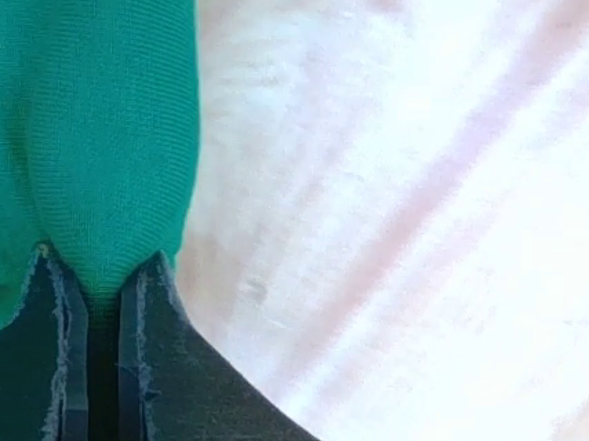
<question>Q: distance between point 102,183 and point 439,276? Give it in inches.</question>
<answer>3.9 inches</answer>
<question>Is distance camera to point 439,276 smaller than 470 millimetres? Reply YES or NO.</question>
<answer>YES</answer>
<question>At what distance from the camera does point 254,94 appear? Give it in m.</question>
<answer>0.193 metres</answer>
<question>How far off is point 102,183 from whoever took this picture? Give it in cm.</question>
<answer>13.2 centimetres</answer>
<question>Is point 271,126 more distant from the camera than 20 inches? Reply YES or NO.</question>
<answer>NO</answer>
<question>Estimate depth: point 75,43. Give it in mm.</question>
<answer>137 millimetres</answer>
